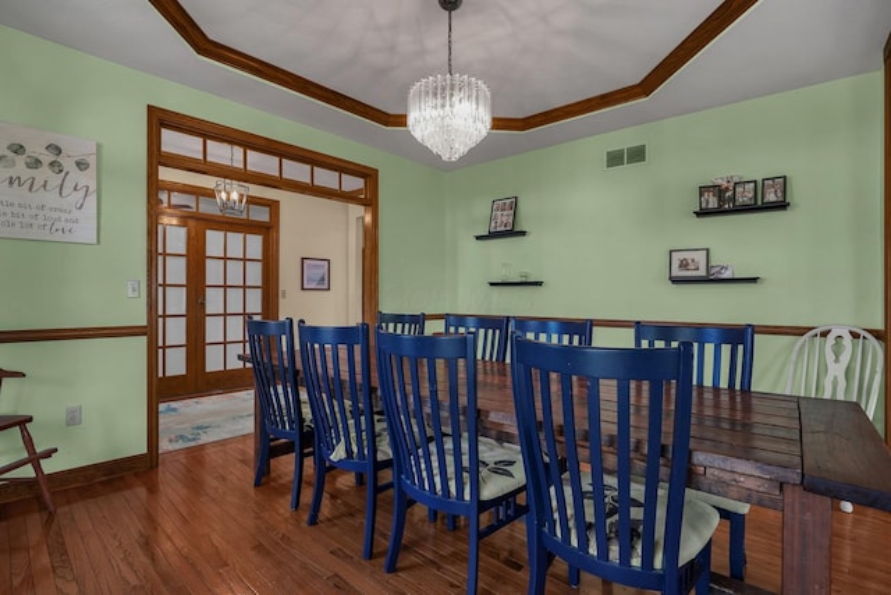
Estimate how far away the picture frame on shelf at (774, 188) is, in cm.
318.2
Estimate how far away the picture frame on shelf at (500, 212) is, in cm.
467.6
